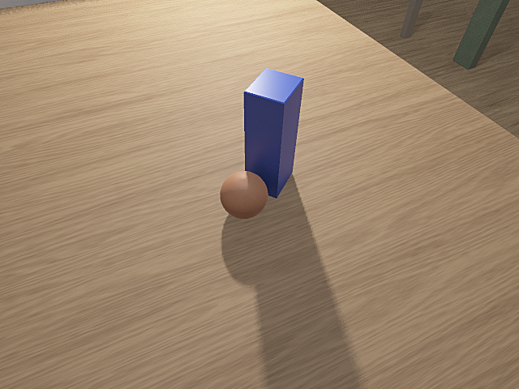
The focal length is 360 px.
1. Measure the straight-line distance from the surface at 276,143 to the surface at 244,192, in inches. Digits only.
2
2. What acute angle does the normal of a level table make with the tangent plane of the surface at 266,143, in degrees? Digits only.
0
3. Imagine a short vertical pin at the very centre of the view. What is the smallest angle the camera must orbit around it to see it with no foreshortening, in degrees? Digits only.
49
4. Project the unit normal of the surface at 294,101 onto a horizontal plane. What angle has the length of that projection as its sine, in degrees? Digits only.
90
